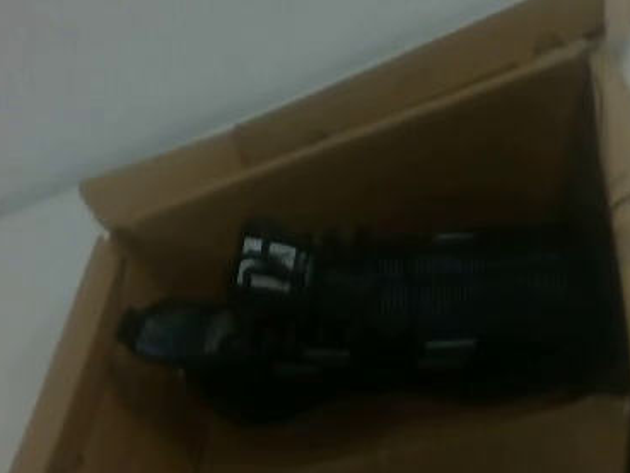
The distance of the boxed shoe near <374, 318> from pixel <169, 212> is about 16.2 cm.
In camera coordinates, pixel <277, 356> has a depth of 55.4 cm.
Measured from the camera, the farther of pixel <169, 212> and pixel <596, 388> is pixel <169, 212>.
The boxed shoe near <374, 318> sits 52.9 cm from the camera.
